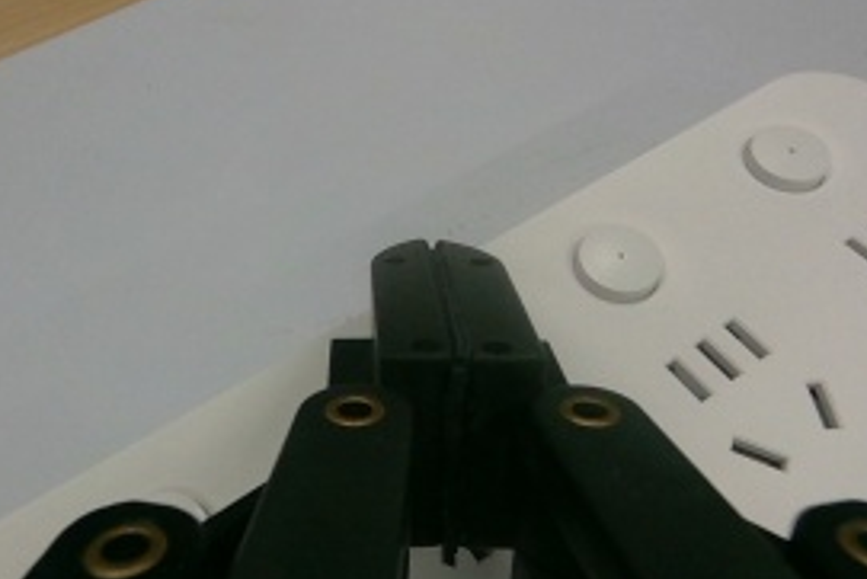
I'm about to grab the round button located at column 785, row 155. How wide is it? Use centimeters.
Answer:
1.6 centimeters
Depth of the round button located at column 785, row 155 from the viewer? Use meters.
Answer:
0.127 meters
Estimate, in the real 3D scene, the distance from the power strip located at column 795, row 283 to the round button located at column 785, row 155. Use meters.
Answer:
0.028 meters
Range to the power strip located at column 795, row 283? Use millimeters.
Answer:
115 millimeters
